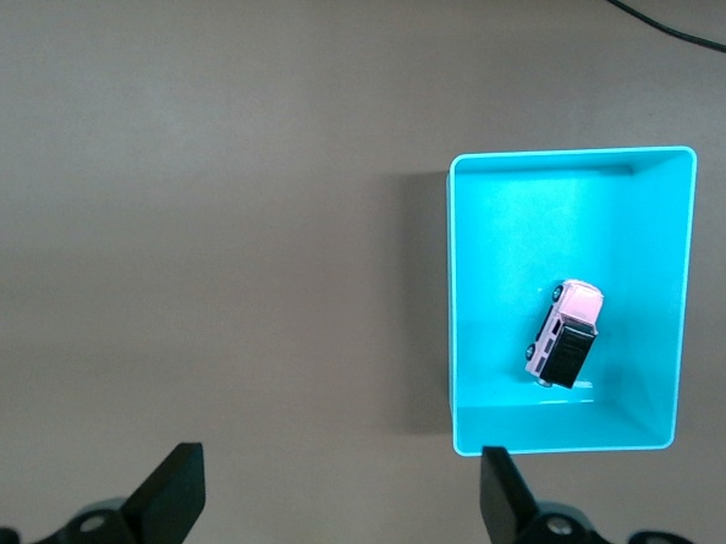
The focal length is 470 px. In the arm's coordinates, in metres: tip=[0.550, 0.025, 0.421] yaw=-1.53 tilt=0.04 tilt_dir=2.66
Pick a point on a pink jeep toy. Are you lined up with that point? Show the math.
Pink jeep toy: at (565, 334)
Going straight down, the gripper lands at: (373, 280)
Gap right in the image ≈ 0.221 m
Gap up in the image ≈ -0.059 m
Image right, in the arm's axes = (cos(yaw), sin(yaw)) = (cos(-1.53), sin(-1.53)) = (0.041, -0.999)
Image up, in the arm's axes = (-sin(yaw), cos(yaw)) = (0.999, 0.041)
Move = gap right × image right + gap up × image up = 0.221 × (0.041, -0.999) + (-0.059) × (0.999, 0.041) = (-0.050, -0.223) m
Target = tip + move = (0.550, 0.025) + (-0.050, -0.223) = (0.500, -0.198) m
Length of the move = √((-0.050)² + (-0.223)²) = 0.229 m
Lined up (within 0.02 m)? 0.229 ≥ 0.02, so no
